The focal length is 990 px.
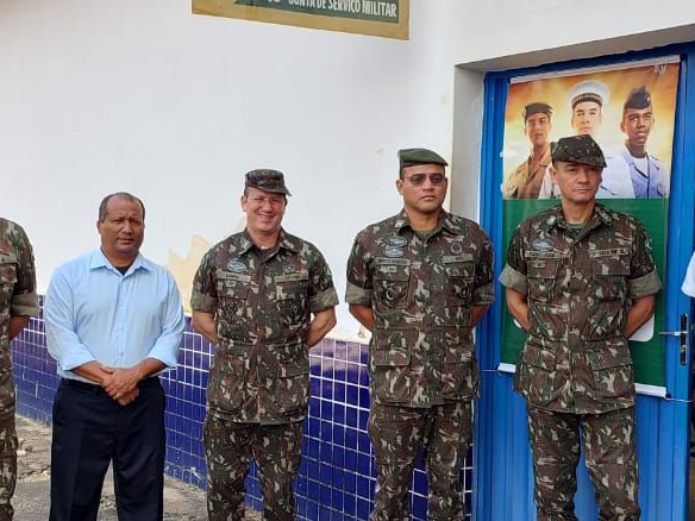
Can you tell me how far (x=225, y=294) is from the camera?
14.2ft

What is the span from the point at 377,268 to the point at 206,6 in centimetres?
130

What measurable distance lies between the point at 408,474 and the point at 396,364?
19.6 inches

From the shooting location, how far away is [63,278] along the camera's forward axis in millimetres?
4130

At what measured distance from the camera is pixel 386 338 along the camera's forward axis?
4.24 m

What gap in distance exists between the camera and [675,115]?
4.04 m

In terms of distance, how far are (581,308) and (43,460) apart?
463 centimetres

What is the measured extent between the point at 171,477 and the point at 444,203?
10.5ft

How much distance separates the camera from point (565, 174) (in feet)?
13.0

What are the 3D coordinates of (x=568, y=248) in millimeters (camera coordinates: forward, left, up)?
(3959, -877, 49)

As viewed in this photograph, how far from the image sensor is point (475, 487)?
469 centimetres

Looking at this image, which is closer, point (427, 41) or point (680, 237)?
point (680, 237)

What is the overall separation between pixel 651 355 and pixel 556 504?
73 cm

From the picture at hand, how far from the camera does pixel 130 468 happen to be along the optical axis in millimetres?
4263

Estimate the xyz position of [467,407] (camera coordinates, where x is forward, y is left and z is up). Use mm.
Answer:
(4211, -506, -624)

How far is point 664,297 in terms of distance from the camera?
4.08m

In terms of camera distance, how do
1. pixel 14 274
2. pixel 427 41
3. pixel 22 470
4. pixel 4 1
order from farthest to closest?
1. pixel 4 1
2. pixel 22 470
3. pixel 427 41
4. pixel 14 274

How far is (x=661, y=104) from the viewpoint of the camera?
4.08 meters

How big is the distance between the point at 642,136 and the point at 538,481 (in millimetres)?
1490

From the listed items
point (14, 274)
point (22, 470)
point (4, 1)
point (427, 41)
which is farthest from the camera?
point (4, 1)

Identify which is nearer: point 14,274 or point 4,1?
point 14,274

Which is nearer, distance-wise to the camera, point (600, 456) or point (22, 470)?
point (600, 456)

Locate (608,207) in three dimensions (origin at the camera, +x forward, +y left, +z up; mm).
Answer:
(4215, -1104, 224)
